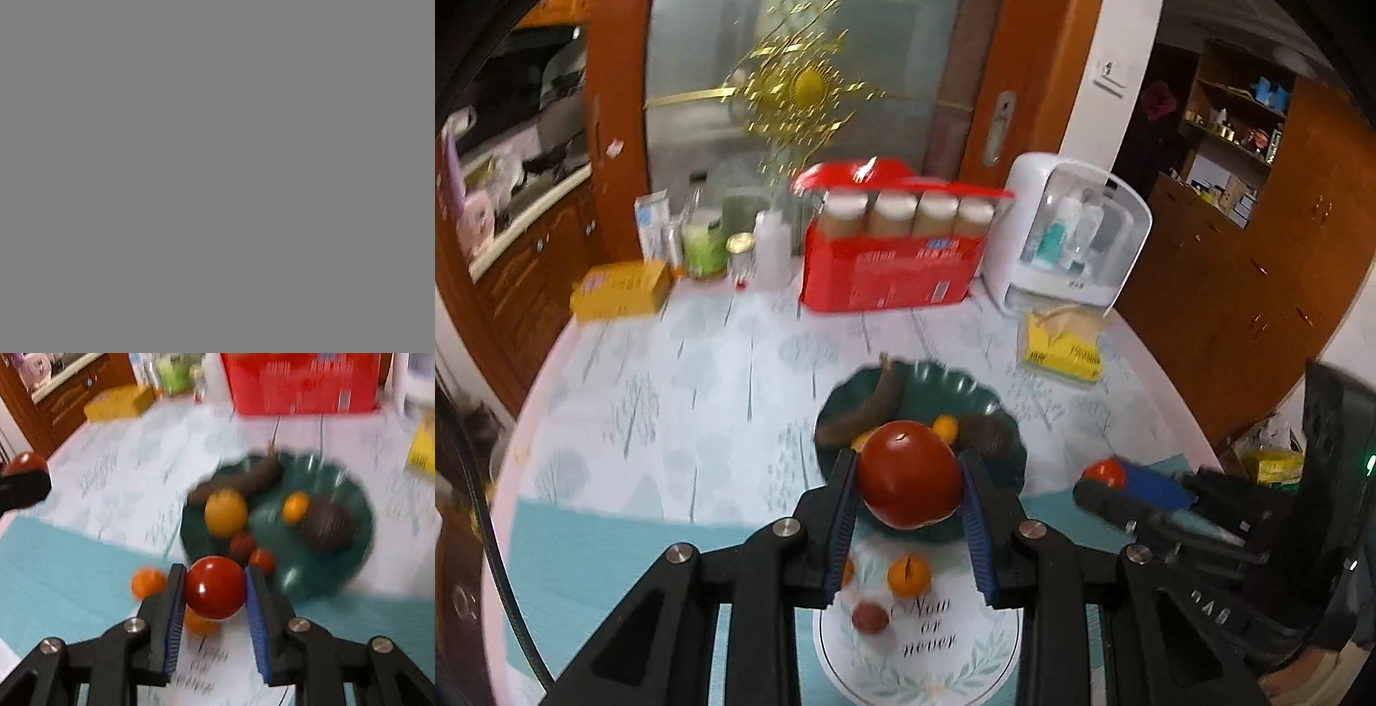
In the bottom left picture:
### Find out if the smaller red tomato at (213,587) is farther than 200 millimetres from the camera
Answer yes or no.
no

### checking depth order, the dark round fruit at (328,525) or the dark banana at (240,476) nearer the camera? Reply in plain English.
Weighing the dark round fruit at (328,525) against the dark banana at (240,476) for camera distance, the nearer is the dark round fruit.

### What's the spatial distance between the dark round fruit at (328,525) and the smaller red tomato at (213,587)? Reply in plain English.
Measured point to point, the dark round fruit at (328,525) and the smaller red tomato at (213,587) are 196 millimetres apart.

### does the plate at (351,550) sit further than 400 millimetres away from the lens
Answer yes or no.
no

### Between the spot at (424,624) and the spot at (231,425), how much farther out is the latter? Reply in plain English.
The depth of the spot at (231,425) minus the depth of the spot at (424,624) comes out to 284 millimetres.

